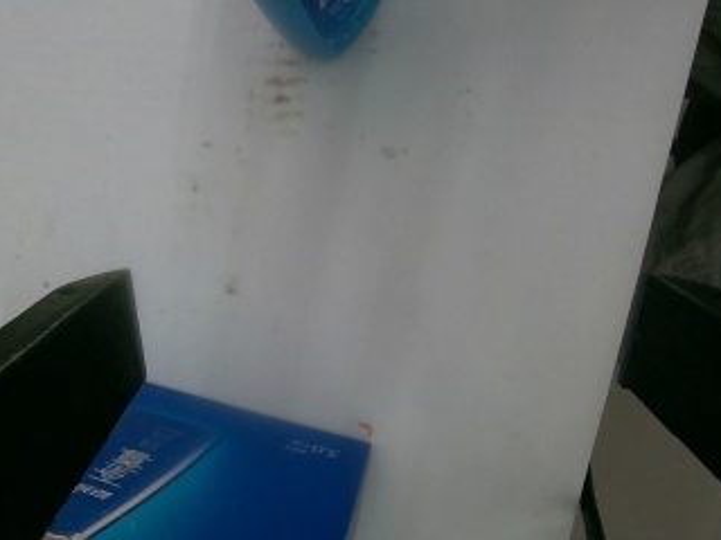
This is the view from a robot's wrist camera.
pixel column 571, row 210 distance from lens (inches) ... 12.0
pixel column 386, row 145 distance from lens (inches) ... 12.4
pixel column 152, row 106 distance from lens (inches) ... 13.2
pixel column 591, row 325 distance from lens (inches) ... 12.3
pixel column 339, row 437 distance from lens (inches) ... 13.3
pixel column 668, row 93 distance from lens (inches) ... 11.4
